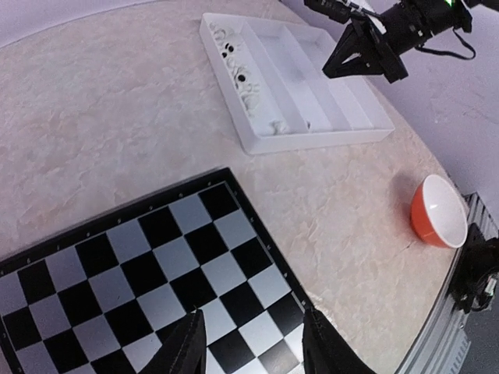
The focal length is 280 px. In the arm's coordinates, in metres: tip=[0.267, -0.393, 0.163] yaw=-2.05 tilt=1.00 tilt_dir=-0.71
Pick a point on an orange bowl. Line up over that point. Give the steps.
Orange bowl: pixel (432, 199)
Going straight down, the gripper lands at: (196, 325)
Gap right in the image ≈ 0.344 m
Gap up in the image ≈ 0.157 m
Image right, in the arm's axes = (cos(yaw), sin(yaw)) = (cos(-2.05), sin(-2.05)) = (-0.461, -0.887)
Image up, in the arm's axes = (-sin(yaw), cos(yaw)) = (0.887, -0.461)
Move = gap right · image right + gap up · image up = 0.344 · (-0.461, -0.887) + 0.157 · (0.887, -0.461) = (-0.019, -0.378) m
Goal = tip + move = (0.267, -0.393) + (-0.019, -0.378) = (0.248, -0.771) m
Distance to move = √((-0.019)² + (-0.378)²) = 0.378 m
Lined up already (within 0.02 m)? 0.378 ≥ 0.02, so no
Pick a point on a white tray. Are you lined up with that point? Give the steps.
White tray: pixel (286, 107)
Going straight down, the gripper lands at: (196, 325)
Gap right in the image ≈ 0.100 m
Gap up in the image ≈ 0.271 m
Image right, in the arm's axes = (cos(yaw), sin(yaw)) = (cos(-2.05), sin(-2.05)) = (-0.461, -0.887)
Image up, in the arm's axes = (-sin(yaw), cos(yaw)) = (0.887, -0.461)
Move = gap right · image right + gap up · image up = 0.100 · (-0.461, -0.887) + 0.271 · (0.887, -0.461) = (0.194, -0.214) m
Goal = tip + move = (0.267, -0.393) + (0.194, -0.214) = (0.461, -0.607) m
Distance to move = √(0.194² + (-0.214)²) = 0.289 m
Lined up (within 0.02 m)? 0.289 ≥ 0.02, so no
